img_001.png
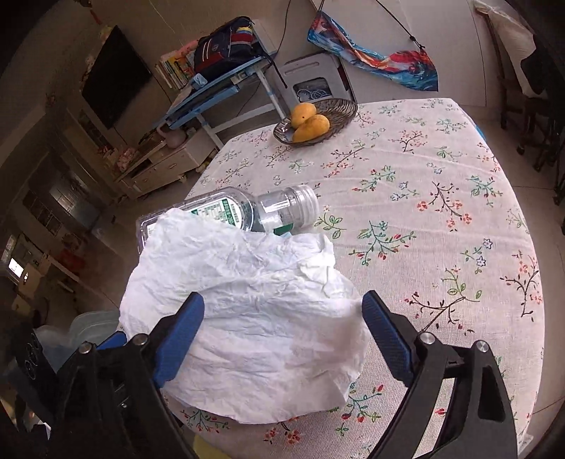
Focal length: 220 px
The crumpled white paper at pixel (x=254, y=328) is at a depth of 4.5 inches.
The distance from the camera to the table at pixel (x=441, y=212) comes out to 5.9 inches.
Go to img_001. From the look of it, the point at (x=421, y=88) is 27.0 inches from the camera.
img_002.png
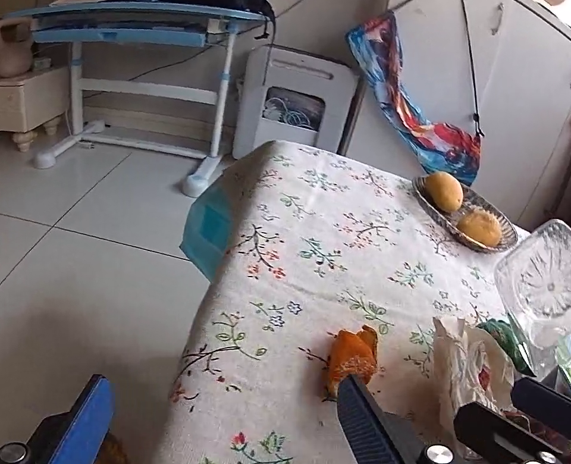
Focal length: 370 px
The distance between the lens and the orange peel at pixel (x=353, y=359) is 6.9 inches.
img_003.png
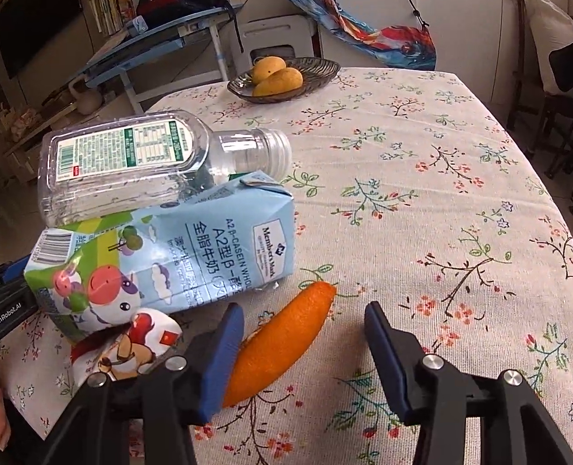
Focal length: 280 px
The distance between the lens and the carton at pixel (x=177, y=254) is 4.2 inches.
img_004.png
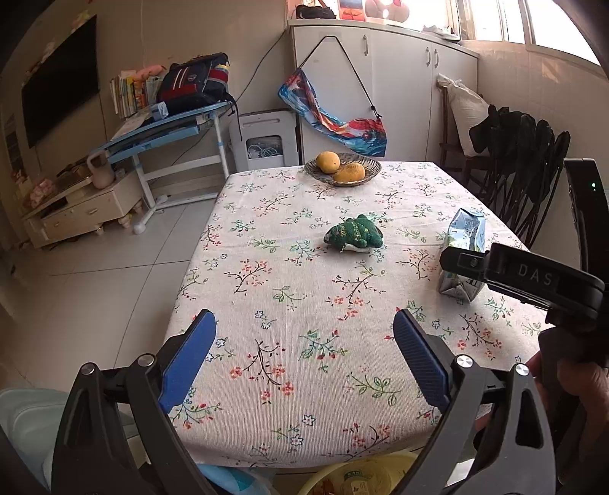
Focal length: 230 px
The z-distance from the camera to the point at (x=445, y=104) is 40.6 inches.
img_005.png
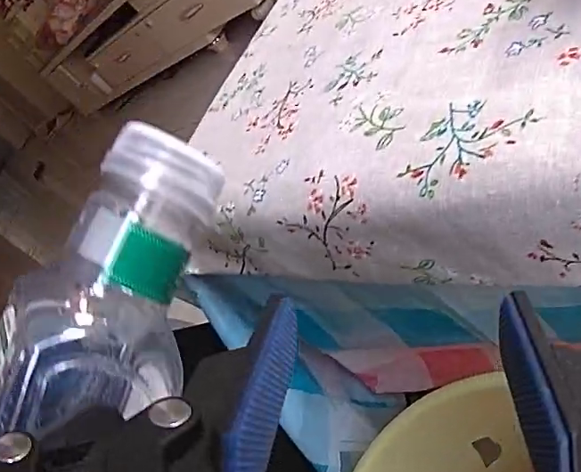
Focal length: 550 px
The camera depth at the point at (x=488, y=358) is 15.1 inches.
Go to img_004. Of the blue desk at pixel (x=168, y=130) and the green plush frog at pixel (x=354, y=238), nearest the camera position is the green plush frog.
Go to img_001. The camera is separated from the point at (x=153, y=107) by 58.9 inches.
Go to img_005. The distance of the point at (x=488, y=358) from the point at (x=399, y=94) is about 9.2 inches.
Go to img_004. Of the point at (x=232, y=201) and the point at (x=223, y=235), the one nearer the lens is the point at (x=223, y=235).
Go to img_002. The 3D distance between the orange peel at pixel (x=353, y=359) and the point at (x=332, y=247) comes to 4.7 inches.
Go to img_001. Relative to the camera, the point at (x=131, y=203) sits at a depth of 97.4 inches.
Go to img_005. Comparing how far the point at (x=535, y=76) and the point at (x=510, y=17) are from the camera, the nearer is the point at (x=535, y=76).
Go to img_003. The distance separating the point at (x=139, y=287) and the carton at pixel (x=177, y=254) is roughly 0.8 inches.
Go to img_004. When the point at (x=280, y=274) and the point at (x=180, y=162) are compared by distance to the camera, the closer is the point at (x=280, y=274).
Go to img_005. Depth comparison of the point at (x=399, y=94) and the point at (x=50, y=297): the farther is the point at (x=399, y=94).
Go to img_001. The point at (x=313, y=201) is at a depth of 7.4 inches.
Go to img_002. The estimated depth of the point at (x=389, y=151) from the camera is 47.2 inches.
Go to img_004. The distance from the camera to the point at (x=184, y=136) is 34.2 inches.
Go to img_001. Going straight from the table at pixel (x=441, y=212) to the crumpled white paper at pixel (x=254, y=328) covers 6.8 inches.
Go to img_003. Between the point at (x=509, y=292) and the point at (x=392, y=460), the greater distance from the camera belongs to the point at (x=509, y=292).
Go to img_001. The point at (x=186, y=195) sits 60.3 inches from the camera.
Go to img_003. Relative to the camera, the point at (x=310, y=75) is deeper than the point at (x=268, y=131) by 5.7 inches.
